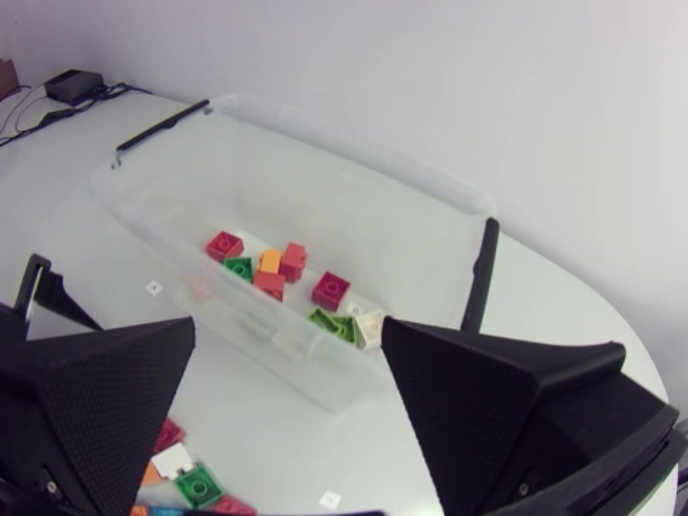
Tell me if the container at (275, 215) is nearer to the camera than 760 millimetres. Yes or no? Yes.
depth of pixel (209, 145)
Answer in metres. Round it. Around 0.29 metres.
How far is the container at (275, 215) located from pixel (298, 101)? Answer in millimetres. Around 281 millimetres.
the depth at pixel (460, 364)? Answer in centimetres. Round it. Around 7 centimetres.
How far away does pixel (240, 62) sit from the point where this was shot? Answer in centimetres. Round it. Around 51 centimetres.
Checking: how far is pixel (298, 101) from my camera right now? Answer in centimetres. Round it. Around 52 centimetres.
